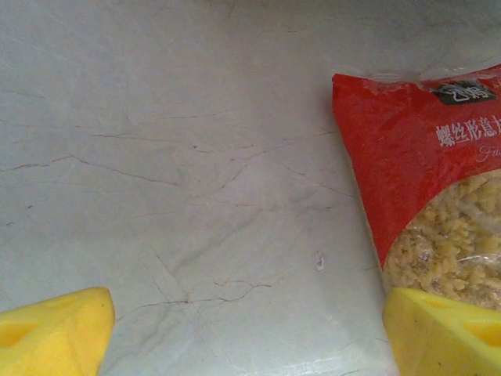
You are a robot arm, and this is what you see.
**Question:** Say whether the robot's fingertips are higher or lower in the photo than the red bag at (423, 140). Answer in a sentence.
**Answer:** The robot's fingertips are lower in the photo.

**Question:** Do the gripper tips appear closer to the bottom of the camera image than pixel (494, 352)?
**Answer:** No.

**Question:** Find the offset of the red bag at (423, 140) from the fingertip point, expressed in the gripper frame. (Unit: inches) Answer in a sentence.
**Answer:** Head 4.2 inches right, 0.7 inches up and 4.4 inches forward.

